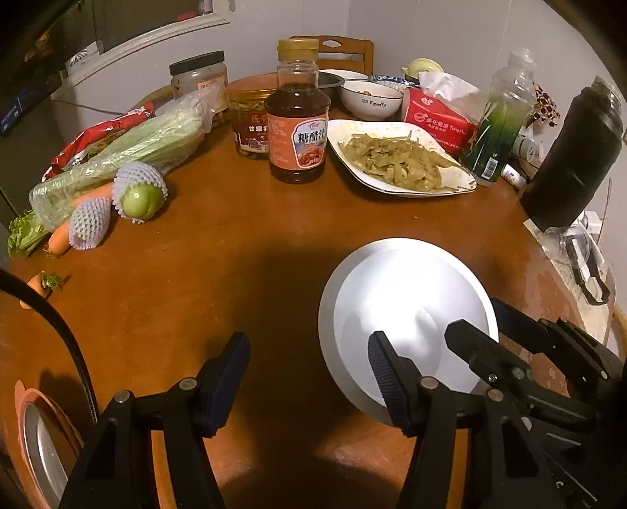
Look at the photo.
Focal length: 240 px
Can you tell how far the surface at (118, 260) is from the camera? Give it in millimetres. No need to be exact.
187 mm.
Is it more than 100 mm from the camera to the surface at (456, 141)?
Yes.
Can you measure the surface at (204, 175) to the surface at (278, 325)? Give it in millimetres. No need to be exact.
208 mm.
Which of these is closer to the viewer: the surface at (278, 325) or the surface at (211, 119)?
The surface at (278, 325).
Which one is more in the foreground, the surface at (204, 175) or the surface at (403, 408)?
The surface at (403, 408).
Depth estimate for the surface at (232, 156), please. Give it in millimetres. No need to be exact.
276 mm.
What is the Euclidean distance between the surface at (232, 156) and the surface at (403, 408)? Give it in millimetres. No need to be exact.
319 mm.
